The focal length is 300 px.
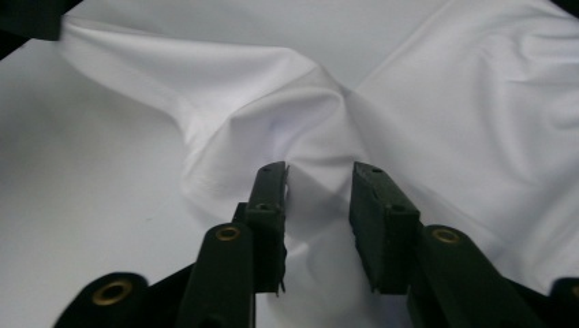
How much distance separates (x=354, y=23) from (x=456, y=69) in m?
0.063

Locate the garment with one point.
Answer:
(443, 103)

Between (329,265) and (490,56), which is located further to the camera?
(490,56)

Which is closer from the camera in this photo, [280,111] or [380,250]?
[380,250]

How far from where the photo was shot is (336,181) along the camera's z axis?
4.57 inches

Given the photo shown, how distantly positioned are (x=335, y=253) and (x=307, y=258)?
0.012 metres

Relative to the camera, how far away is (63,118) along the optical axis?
0.636ft

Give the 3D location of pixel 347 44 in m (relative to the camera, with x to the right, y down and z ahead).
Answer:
(0.033, -0.068, 0.168)

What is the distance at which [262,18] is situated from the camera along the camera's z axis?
192 mm

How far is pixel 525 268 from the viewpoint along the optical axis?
0.109 metres

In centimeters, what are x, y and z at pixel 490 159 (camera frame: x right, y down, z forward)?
(8.7, -0.2, 12.6)

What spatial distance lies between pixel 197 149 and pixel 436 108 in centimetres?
12.2

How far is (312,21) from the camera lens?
0.181 metres

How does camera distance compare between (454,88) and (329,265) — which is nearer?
(329,265)

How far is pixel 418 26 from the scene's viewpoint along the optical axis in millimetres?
162

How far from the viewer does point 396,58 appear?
0.157 m

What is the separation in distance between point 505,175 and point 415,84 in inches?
2.29

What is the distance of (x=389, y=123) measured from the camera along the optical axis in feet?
0.469
